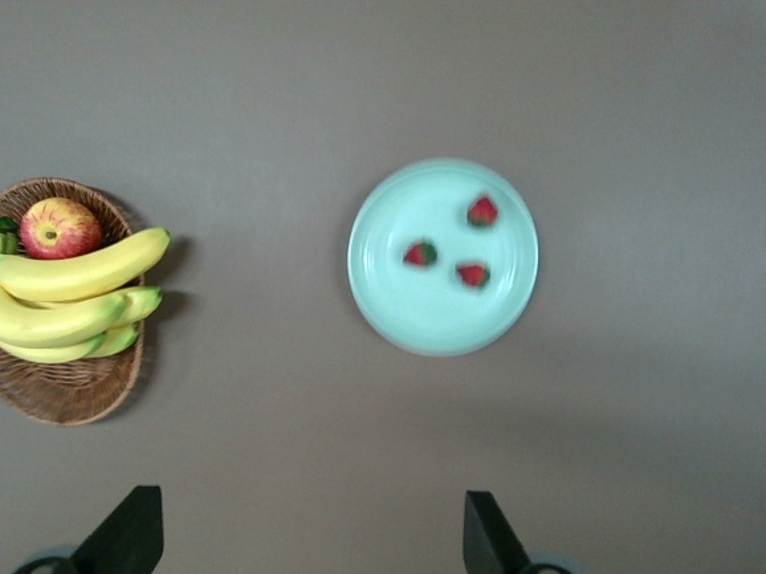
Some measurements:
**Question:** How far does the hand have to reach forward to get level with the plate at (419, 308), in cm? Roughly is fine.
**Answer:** Approximately 40 cm.

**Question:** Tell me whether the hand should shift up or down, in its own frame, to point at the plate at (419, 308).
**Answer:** Up.

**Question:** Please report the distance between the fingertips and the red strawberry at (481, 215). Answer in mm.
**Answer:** Approximately 435 mm.

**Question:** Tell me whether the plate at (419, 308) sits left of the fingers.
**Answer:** No.

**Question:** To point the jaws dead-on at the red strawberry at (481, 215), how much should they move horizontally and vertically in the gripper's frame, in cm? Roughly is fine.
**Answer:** Right 15 cm, up 14 cm.

